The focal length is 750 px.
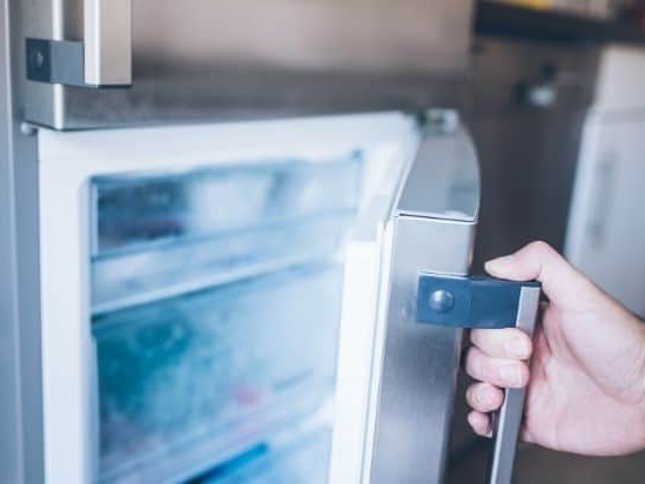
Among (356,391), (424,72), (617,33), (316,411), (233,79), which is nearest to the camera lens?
(356,391)

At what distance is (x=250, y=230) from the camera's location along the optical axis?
991 mm

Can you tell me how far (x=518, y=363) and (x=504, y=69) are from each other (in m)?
0.96

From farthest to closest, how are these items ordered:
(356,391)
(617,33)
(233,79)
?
(617,33)
(233,79)
(356,391)

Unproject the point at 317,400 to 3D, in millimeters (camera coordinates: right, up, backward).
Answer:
(-7, -244, -1159)

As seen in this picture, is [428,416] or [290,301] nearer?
[428,416]

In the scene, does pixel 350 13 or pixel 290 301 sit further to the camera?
pixel 290 301

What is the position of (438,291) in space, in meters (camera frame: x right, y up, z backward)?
(0.07, -0.03, -0.43)

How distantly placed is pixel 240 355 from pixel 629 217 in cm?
132

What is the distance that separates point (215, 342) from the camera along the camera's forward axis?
1093 millimetres

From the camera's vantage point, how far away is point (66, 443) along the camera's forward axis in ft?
2.19

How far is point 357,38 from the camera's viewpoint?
85 centimetres

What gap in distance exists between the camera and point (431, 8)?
96 centimetres

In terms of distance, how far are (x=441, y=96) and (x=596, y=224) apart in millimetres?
959

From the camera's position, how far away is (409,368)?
0.45 metres

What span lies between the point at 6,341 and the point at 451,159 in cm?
40

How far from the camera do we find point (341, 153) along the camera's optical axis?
3.13ft

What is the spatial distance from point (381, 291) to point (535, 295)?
10 cm

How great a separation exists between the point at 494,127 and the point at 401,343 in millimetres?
953

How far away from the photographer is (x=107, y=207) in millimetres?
819

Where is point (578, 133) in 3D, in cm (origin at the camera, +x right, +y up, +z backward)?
(57, 24, -166)

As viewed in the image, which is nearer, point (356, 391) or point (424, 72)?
point (356, 391)

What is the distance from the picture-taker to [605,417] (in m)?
0.84
